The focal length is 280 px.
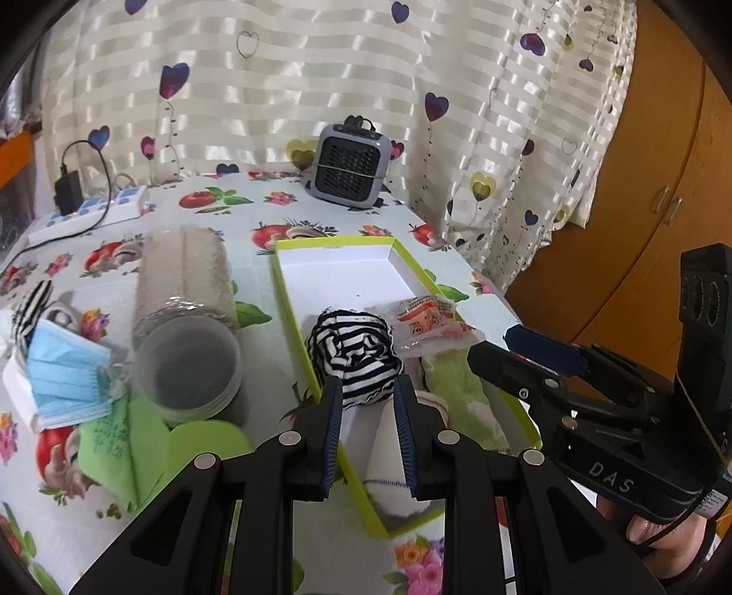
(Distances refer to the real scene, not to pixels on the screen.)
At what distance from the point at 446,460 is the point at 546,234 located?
939 mm

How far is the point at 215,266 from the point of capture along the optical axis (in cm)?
20.5

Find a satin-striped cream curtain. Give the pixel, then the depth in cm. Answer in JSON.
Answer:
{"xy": [320, 82], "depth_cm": 38.2}

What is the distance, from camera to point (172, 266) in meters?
0.174

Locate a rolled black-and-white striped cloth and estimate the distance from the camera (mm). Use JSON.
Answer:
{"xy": [354, 354], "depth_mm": 211}

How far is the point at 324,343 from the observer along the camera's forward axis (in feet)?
0.678

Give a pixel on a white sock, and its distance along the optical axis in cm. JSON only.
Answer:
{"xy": [393, 457], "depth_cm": 14.6}

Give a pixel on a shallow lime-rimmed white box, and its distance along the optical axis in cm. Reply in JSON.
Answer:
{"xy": [347, 279], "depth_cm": 31.0}

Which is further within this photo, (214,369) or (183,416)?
(214,369)

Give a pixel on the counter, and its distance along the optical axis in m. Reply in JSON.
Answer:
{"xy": [347, 219], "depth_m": 0.420}

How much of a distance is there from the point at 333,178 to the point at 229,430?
402 mm

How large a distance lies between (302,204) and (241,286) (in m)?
0.217

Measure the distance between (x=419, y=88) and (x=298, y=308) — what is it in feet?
1.734

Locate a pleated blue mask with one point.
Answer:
(63,371)

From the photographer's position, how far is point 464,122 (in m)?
0.432

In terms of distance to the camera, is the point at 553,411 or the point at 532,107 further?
the point at 532,107

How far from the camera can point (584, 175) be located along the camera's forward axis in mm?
581

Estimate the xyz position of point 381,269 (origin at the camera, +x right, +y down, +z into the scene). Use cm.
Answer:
(2.0, -5.0, 33.8)

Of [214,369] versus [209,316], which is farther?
[209,316]

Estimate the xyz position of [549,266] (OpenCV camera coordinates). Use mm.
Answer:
(640, -155, 818)

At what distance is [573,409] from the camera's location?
0.283 feet

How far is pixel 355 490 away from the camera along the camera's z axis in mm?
148

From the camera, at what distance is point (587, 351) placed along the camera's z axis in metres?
0.136
